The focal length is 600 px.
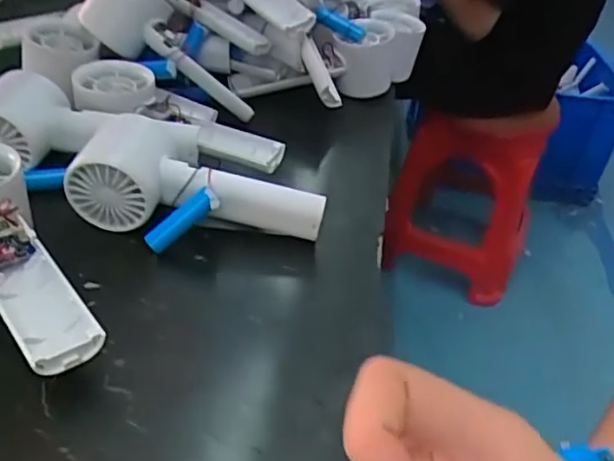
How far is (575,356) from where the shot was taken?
209.4 centimetres

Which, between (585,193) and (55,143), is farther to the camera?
(585,193)

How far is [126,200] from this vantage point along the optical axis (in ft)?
1.20

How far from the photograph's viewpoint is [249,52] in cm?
51.7

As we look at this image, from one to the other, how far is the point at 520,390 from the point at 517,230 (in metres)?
0.76

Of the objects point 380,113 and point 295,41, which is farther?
point 380,113

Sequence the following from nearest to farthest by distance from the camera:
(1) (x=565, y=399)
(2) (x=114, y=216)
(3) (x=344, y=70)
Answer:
(2) (x=114, y=216) → (3) (x=344, y=70) → (1) (x=565, y=399)

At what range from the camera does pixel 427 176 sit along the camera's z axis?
4.148ft

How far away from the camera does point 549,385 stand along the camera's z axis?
207.8 cm

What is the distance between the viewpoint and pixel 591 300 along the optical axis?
208.1cm

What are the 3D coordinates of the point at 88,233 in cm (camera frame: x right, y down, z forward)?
(-13.7, 0.2, 37.9)

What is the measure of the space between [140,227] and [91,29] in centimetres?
19.0

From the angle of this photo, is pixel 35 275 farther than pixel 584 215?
No

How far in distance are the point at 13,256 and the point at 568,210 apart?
1.91 metres

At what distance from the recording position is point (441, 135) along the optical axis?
1.18 metres

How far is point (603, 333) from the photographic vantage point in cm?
213.5

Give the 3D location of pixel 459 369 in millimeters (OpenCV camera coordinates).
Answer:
(450, 411, 1782)

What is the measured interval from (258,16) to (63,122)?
0.20m

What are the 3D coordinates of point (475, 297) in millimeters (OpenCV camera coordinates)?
(416, 166, 1488)

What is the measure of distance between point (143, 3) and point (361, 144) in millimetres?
216

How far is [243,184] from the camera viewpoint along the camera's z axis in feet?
1.24

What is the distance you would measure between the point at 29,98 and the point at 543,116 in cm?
115.6

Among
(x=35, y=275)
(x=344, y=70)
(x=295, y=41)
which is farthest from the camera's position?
(x=344, y=70)
